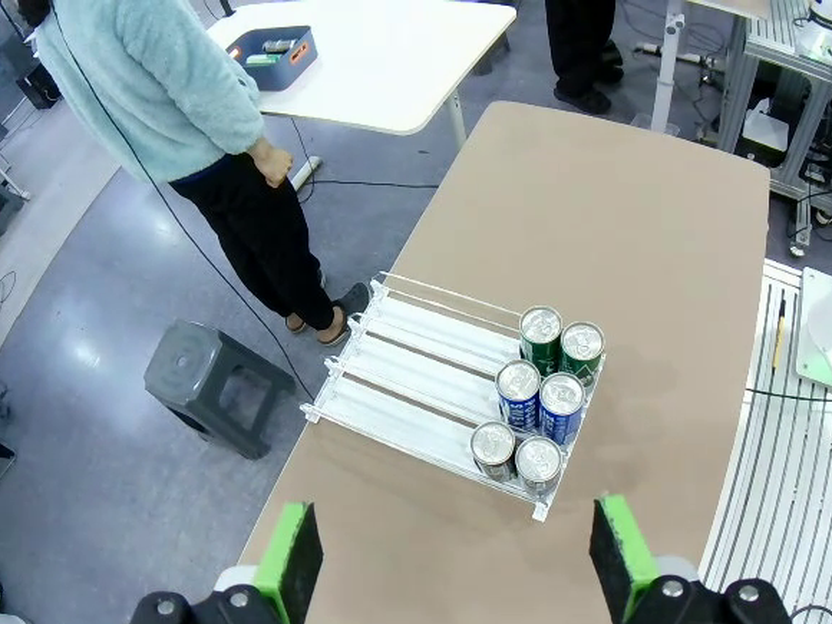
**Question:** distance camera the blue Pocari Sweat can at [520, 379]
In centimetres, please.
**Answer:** Approximately 58.5 cm.

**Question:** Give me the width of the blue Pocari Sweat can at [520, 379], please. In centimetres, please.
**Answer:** Approximately 4.4 cm.

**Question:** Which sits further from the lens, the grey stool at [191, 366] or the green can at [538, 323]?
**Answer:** The grey stool.

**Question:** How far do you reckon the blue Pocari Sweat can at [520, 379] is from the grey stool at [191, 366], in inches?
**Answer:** Approximately 47.4 in.

